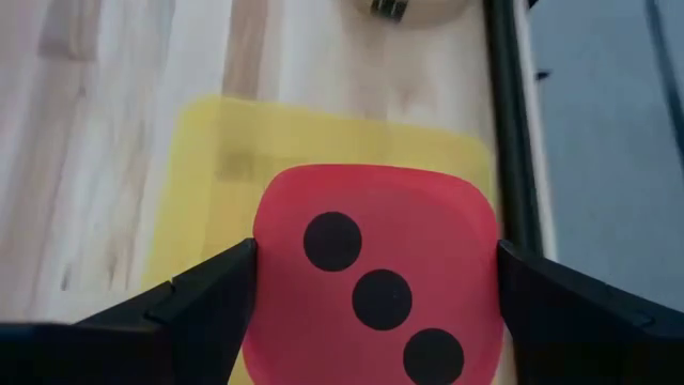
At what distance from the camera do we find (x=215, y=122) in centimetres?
26.3

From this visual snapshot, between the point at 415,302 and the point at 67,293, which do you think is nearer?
the point at 415,302

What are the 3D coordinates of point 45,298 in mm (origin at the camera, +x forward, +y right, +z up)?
(218, -188, -67)

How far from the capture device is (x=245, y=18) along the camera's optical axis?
287mm

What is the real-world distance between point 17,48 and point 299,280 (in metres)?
0.300

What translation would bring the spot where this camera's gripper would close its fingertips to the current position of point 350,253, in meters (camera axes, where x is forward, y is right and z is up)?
(-0.008, -0.009, 0.001)

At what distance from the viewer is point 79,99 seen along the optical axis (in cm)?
25.0

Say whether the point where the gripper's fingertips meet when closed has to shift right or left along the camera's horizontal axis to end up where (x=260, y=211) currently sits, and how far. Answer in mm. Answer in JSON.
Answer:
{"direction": "left", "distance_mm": 36}

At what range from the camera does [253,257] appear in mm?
98

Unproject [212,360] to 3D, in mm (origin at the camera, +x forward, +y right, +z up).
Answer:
(76, -29, -37)

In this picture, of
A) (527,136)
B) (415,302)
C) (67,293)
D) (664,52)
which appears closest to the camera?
(415,302)

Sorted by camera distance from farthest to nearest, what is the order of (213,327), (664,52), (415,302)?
(664,52) > (415,302) > (213,327)

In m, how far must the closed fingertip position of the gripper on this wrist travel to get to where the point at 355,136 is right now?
0.180

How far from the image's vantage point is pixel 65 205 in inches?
9.16

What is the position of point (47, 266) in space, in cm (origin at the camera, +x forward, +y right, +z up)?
(22.3, -19.1, -4.7)

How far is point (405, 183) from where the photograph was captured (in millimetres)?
103

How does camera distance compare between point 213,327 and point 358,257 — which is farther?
point 358,257

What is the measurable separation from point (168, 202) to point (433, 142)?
0.679ft

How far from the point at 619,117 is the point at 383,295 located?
1.732 meters

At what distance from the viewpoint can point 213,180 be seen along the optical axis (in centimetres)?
25.2

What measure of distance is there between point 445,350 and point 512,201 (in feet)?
0.674

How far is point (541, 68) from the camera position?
4.531 feet

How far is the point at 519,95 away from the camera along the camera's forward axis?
0.291 metres

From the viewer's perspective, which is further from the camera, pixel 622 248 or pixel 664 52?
pixel 664 52

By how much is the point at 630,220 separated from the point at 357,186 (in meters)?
1.596

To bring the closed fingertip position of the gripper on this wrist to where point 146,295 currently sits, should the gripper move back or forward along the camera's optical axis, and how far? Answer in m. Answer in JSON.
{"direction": "back", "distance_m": 0.041}

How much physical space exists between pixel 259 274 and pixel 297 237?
15 millimetres
